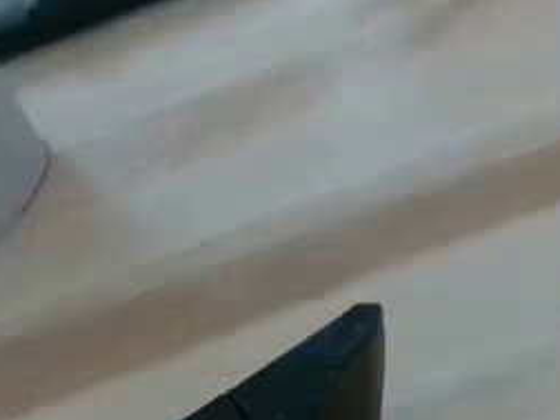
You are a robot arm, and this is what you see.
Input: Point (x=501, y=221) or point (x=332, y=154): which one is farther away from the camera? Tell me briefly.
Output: Point (x=332, y=154) is more distant.
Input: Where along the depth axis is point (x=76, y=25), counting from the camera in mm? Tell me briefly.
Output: Maybe 404 mm.
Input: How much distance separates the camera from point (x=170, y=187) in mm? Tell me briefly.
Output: Close to 288 mm.
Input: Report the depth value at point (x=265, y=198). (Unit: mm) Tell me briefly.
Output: 263 mm or so.
